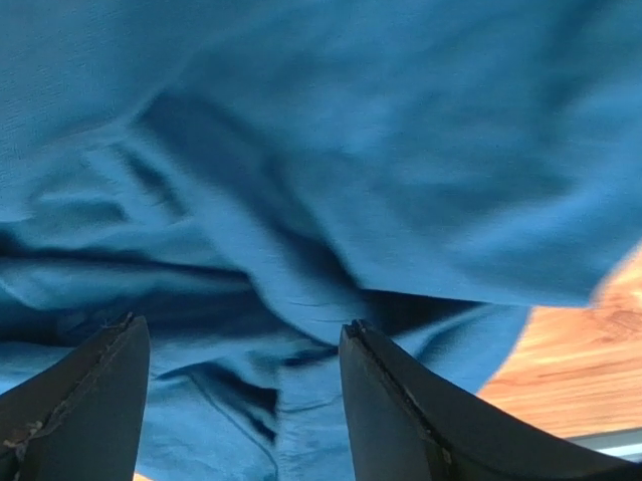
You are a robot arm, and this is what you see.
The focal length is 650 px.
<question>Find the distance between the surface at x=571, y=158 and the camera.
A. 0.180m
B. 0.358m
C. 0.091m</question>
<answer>A</answer>
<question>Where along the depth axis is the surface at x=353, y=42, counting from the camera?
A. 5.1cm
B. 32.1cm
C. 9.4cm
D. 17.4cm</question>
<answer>D</answer>
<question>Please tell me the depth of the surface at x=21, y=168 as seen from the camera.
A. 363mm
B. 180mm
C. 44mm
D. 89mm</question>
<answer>B</answer>
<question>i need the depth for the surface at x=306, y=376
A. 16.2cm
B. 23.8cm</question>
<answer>B</answer>
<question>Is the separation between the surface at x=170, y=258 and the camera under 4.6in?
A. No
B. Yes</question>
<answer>A</answer>
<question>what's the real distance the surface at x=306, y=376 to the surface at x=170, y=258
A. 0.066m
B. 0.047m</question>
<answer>A</answer>
